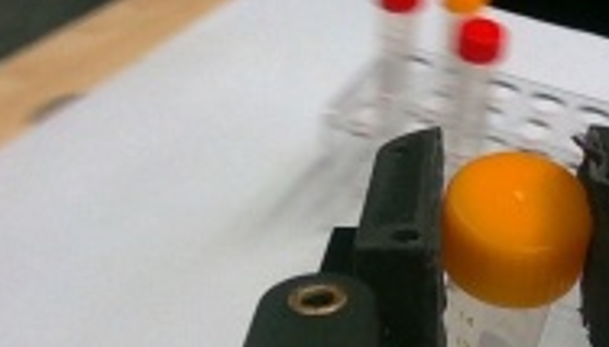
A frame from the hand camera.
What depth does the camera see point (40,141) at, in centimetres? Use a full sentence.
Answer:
The distance between the lens and point (40,141) is 43.1cm.
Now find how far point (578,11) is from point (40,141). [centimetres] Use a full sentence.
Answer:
The Euclidean distance from point (40,141) to point (578,11) measures 77.7cm.
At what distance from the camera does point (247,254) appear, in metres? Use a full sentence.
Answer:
Seen from the camera, point (247,254) lies at a depth of 0.356m.
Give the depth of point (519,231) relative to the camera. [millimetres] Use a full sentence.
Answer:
Point (519,231) is at a depth of 86mm.
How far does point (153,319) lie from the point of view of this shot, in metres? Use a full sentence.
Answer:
In camera coordinates, point (153,319) has a depth of 0.330m.
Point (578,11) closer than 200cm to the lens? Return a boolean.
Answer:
true
